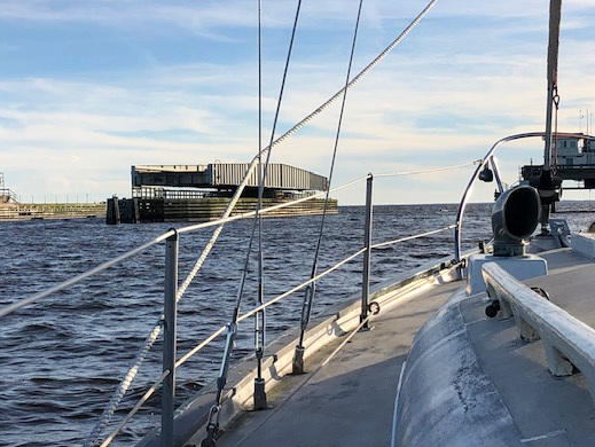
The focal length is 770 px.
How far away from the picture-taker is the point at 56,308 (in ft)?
47.0

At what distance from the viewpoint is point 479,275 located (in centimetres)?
377

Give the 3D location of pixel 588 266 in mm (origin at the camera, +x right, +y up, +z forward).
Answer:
(1187, -175, 3114)

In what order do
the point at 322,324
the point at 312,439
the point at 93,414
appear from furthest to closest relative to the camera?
the point at 93,414 → the point at 322,324 → the point at 312,439

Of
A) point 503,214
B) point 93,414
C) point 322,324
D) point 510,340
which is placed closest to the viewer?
point 510,340

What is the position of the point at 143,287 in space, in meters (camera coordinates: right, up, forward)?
(-3.64, -1.51, 18.15)

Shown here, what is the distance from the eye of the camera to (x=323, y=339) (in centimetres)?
529

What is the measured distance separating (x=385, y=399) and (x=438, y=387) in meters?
1.75

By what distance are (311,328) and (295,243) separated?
32634 mm

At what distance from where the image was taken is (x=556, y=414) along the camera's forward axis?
1591 millimetres

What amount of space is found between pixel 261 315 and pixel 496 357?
2.04 metres

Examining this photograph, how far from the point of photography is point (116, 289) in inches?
694

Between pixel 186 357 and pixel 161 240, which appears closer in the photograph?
pixel 161 240

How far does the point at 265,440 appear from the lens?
11.1ft

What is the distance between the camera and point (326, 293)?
549 inches

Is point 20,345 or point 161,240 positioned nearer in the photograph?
point 161,240

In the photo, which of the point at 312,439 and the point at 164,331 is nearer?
the point at 164,331

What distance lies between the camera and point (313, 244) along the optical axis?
3716cm

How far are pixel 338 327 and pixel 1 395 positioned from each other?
432cm

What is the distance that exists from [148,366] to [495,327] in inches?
278

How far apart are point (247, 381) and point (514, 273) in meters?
1.54

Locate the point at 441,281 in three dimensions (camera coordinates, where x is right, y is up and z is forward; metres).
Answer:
(1.49, -0.60, 7.91)

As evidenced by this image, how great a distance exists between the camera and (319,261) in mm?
24284
